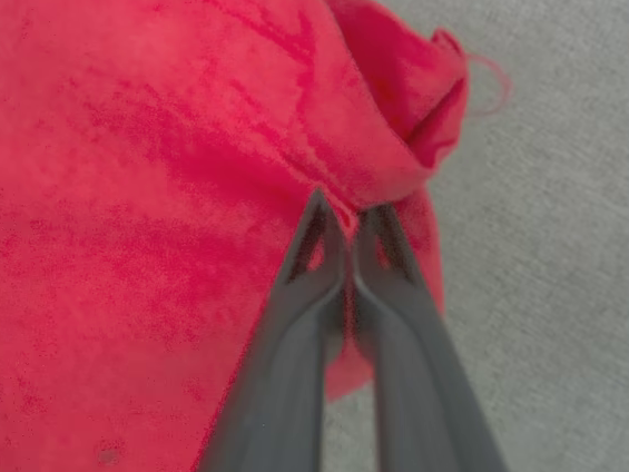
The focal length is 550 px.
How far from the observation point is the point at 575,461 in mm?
201

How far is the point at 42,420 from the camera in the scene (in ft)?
0.566

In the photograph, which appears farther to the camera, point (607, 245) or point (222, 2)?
point (607, 245)

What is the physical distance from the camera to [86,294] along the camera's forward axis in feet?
0.562

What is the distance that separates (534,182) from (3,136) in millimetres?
174

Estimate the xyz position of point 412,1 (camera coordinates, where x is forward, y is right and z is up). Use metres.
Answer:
(0.178, 0.034, 0.081)

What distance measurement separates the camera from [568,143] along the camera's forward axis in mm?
189

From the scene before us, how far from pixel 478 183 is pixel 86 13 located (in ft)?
0.455

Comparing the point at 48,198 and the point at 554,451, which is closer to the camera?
the point at 48,198

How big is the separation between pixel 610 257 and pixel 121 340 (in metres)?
0.169

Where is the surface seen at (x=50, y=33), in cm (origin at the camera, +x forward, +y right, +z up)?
(16.3, -8.2, 6.2)

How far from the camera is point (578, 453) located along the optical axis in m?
0.201

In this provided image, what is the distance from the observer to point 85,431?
0.571 feet

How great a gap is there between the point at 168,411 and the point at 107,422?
0.73 inches

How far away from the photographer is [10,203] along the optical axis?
0.543 ft

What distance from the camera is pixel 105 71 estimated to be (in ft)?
0.537

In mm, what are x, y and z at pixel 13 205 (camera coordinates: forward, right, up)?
(166, -90, 10)

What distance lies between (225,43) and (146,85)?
0.090 ft

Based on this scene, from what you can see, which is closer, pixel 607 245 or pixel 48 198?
pixel 48 198

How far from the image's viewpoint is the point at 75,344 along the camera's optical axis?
0.172m

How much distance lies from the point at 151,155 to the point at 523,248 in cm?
12.9
